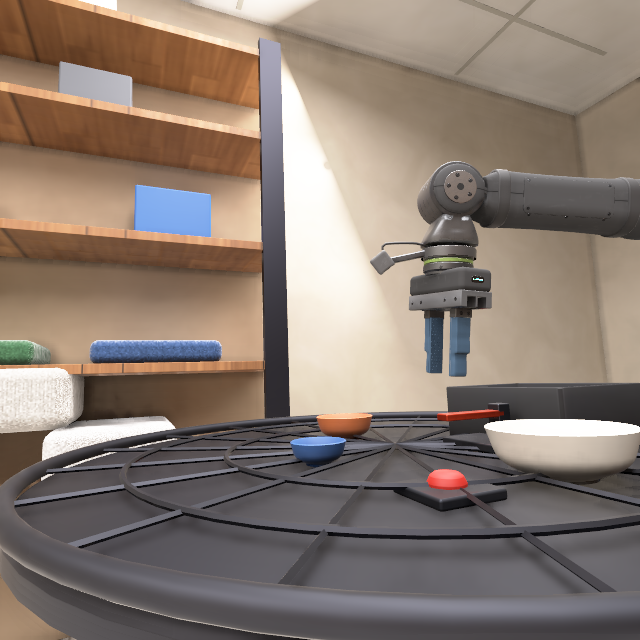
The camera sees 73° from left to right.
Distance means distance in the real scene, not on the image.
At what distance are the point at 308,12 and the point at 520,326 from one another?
7.656 ft

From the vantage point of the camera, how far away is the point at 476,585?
12.29 inches

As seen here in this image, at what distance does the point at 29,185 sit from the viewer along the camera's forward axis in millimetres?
1858

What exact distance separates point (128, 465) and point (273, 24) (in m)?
2.629

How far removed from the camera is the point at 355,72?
2.705m

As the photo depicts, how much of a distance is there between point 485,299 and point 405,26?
8.729 ft

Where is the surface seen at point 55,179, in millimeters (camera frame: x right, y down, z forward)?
(-1160, -616, 1901)

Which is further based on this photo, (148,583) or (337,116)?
(337,116)

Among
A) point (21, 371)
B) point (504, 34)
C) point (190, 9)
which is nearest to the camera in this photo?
point (21, 371)

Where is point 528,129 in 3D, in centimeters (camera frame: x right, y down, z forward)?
(156.9, -143.4, 326.3)

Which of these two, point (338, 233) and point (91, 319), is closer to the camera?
point (91, 319)

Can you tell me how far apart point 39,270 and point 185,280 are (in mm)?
592

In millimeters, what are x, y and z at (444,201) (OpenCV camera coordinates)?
(154, -147, 537)

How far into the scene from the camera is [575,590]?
0.300 meters

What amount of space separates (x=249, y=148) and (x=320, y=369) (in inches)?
45.53

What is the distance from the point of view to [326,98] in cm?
259.4

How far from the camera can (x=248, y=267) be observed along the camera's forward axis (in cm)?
210.0

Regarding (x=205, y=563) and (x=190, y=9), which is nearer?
(x=205, y=563)

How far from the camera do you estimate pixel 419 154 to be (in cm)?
281.6

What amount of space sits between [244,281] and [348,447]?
1460 mm

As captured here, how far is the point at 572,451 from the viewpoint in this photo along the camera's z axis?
0.537 metres

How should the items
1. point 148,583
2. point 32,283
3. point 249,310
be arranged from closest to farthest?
point 148,583, point 32,283, point 249,310

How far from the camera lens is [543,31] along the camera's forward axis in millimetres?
2617
